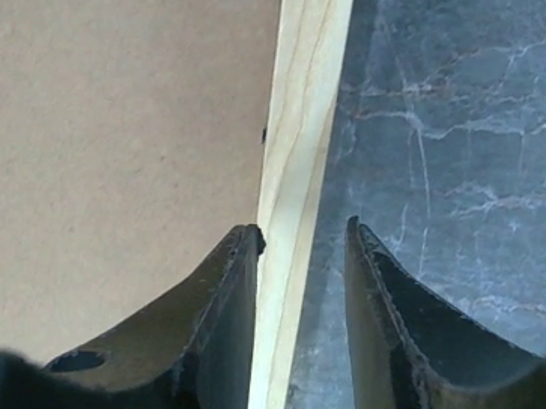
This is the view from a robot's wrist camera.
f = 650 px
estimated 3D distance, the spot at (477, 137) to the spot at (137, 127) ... 9 centimeters
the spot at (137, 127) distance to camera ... 17 centimeters
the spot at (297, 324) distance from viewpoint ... 20 centimeters
